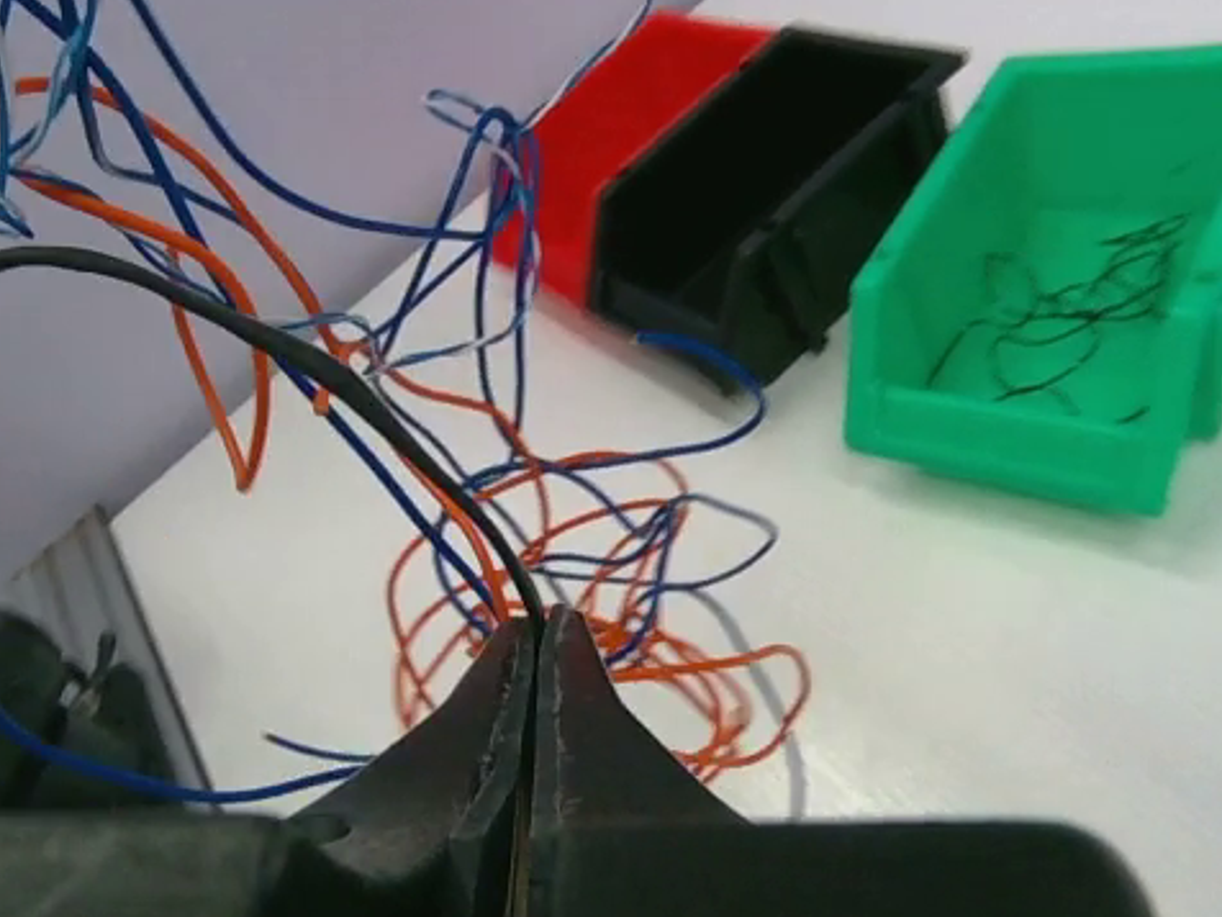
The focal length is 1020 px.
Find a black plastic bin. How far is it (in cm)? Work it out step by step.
Pixel: (681, 253)
Edge pixels: (677, 333), (847, 40)
Size in the image = sqrt((847 - 677)^2 + (333 - 40)^2) = 339 px
Real size ≈ 17.1 cm
Depth = focal length * real size / size in the image = 1020 * 17.1 / 339 = 51.5 cm
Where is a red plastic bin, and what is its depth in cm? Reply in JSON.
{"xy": [673, 60], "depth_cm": 60.7}
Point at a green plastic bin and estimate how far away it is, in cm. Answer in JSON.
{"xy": [1051, 299], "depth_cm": 43.1}
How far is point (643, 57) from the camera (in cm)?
61.3
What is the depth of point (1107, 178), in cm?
43.5
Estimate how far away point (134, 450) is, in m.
0.738
